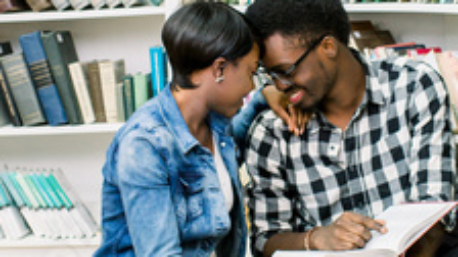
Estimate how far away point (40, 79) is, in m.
3.289
